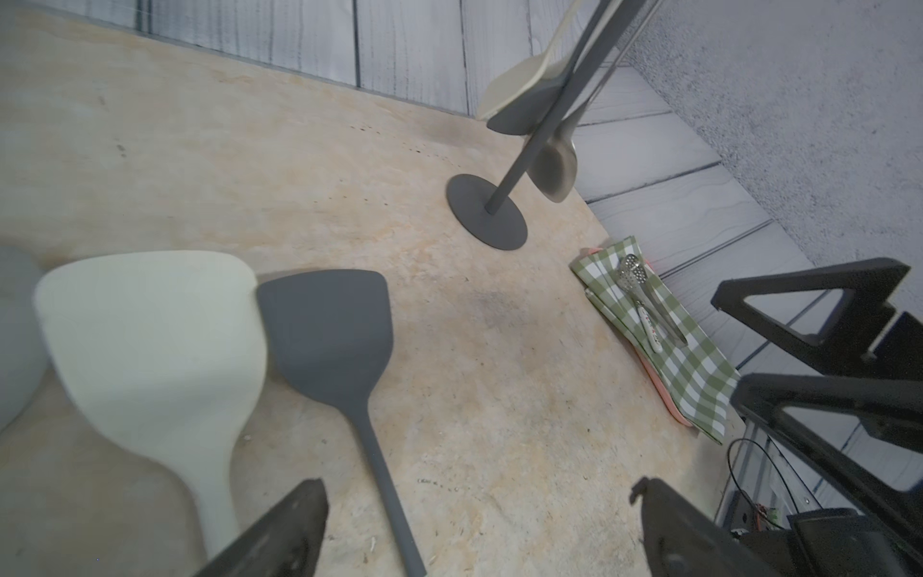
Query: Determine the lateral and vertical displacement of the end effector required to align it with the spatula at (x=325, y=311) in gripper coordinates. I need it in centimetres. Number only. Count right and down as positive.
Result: -11.0, 2.4
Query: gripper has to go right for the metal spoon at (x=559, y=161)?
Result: Yes
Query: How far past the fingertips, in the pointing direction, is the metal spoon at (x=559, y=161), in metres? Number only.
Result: 0.392
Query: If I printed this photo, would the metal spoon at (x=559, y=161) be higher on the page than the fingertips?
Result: Yes
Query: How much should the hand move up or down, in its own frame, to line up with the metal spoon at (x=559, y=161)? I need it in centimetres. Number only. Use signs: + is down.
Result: -5.5
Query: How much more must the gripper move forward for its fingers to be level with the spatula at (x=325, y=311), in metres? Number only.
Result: 0.150
